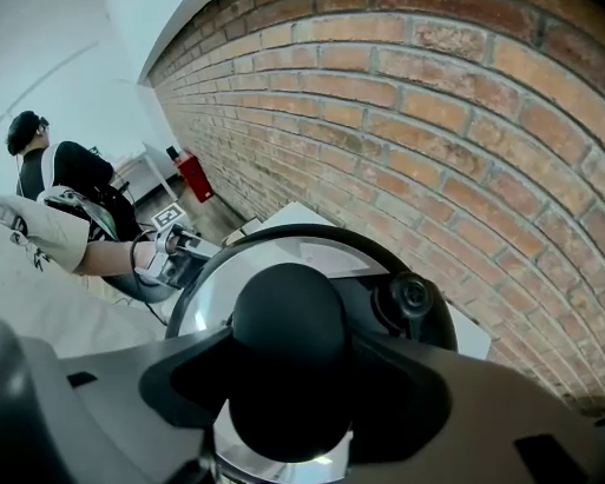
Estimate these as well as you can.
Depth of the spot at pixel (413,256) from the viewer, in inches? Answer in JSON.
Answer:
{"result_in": 17.1}
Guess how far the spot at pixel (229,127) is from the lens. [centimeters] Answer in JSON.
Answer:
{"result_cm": 70.8}
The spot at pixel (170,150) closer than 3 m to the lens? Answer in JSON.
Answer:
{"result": true}
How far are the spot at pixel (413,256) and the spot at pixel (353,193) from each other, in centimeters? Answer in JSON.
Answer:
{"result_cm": 23.1}
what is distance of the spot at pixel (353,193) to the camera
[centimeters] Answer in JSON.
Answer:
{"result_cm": 46.5}
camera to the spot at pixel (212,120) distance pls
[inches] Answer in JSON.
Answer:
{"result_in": 30.5}
